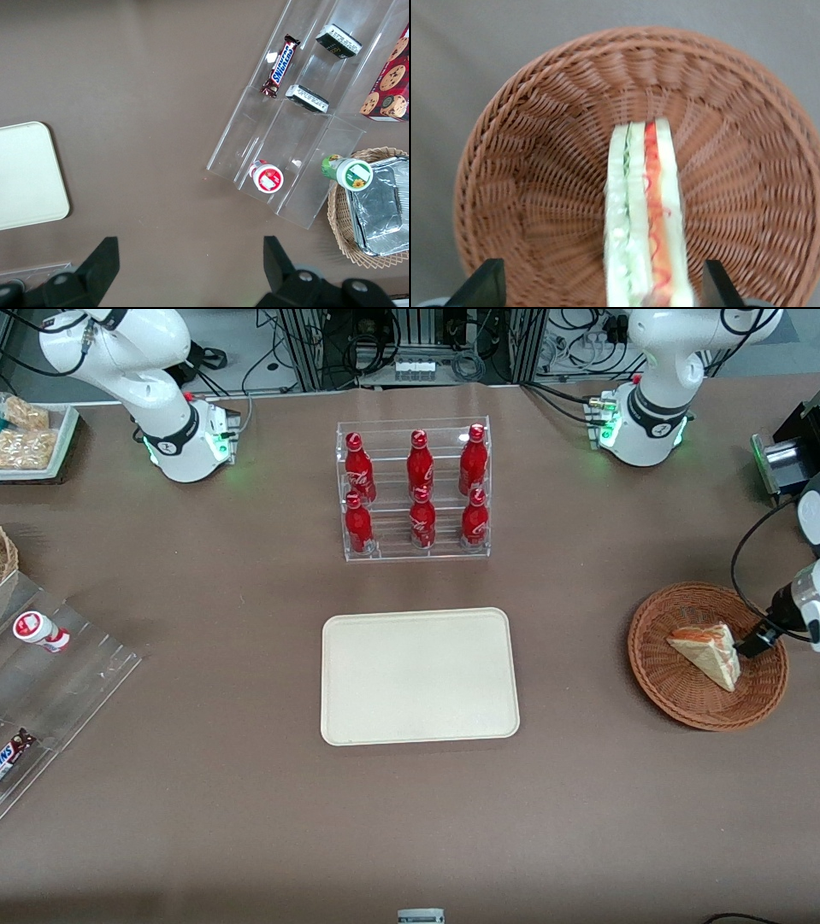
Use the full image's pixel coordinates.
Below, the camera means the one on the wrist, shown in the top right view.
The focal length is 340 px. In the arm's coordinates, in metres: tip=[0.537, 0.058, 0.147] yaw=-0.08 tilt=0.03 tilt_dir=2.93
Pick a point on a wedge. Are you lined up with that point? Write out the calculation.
Wedge: at (644, 223)
Going straight down, the gripper lands at: (614, 226)
Gap right in the image ≈ 0.020 m
Gap up in the image ≈ 0.002 m
Image right, in the arm's axes = (cos(yaw), sin(yaw)) = (cos(-0.08), sin(-0.08)) = (0.997, -0.080)
Image up, in the arm's axes = (-sin(yaw), cos(yaw)) = (0.080, 0.997)
Move = gap right · image right + gap up · image up = 0.020 · (0.997, -0.080) + 0.002 · (0.080, 0.997) = (0.020, 0.000) m
Goal = tip + move = (0.537, 0.058) + (0.020, 0.000) = (0.557, 0.058) m
Distance to move = √(0.020² + 0.000²) = 0.02000 m
Lined up (within 0.02 m)? 0.02000 ≥ 0.02, so no
